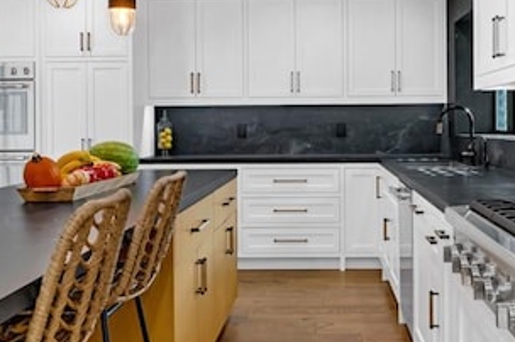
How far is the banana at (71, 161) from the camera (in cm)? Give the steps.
Endpoints: (58, 166), (90, 153)
Actual span: about 14.3 cm
Span in pixels = sqrt((90 - 58)^2 + (166 - 153)^2) = 35 px
Focal length: about 720 px
Distance from the camera = focal length * actual span / span in pixels = 720 * 14.3 / 35 = 294.2 cm
